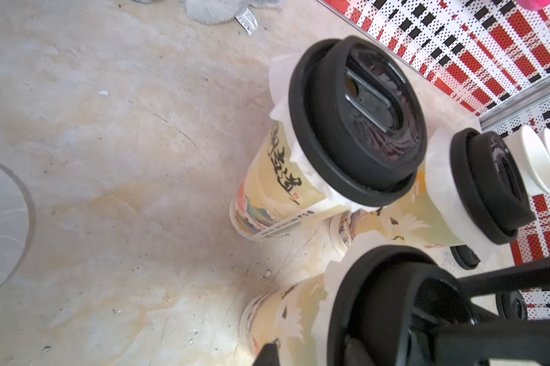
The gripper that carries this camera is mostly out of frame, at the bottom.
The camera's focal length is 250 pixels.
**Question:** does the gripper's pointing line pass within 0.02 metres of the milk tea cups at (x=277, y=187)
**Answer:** No

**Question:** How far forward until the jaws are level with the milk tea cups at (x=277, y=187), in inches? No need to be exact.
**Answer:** Roughly 3 inches ahead of the tips.

